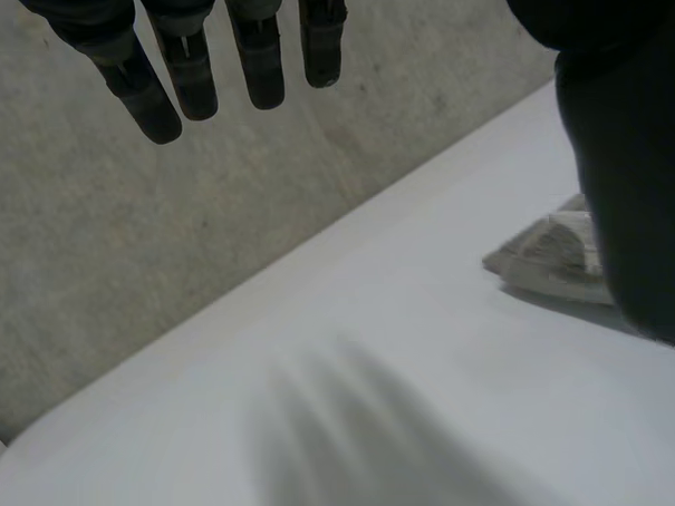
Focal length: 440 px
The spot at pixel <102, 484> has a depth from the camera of 33 centimetres.
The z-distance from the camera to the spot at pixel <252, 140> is 61 centimetres.
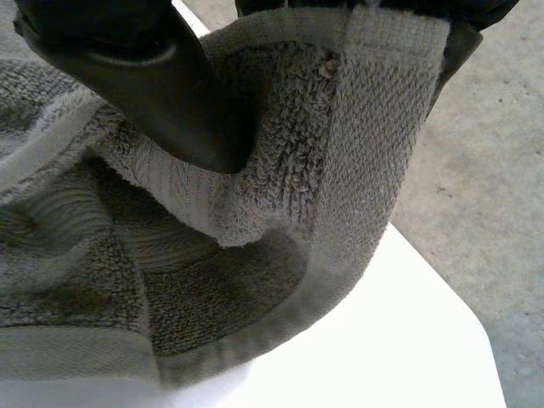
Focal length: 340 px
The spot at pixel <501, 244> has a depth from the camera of 57 centimetres.
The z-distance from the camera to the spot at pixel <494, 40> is 51 centimetres.
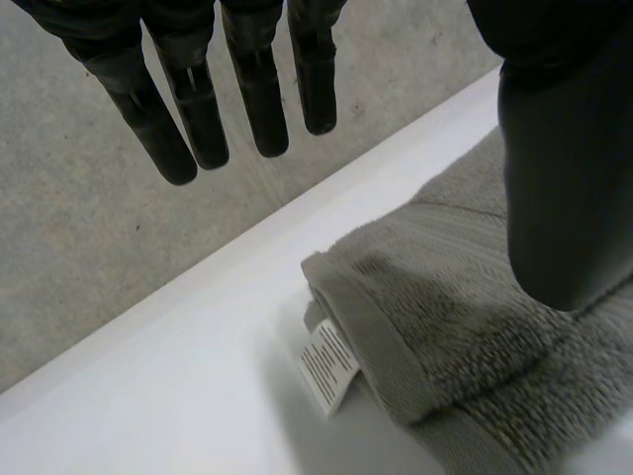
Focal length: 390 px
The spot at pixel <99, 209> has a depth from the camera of 58 centimetres.
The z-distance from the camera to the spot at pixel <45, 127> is 54 centimetres.
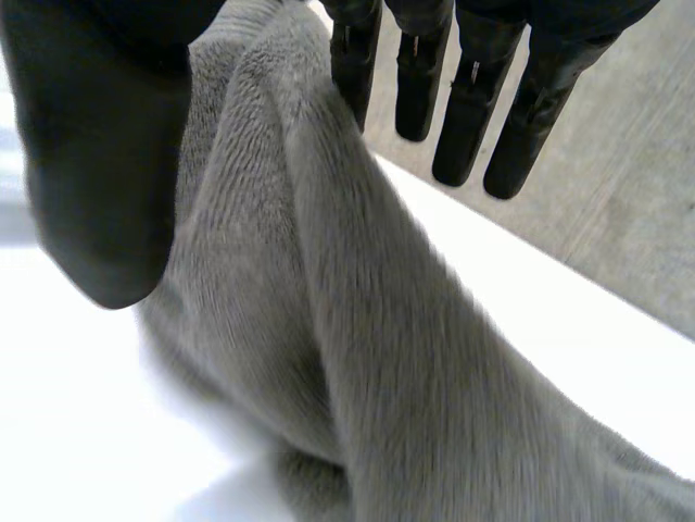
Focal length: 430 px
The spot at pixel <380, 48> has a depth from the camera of 89 centimetres.
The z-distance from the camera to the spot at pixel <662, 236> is 58 centimetres.
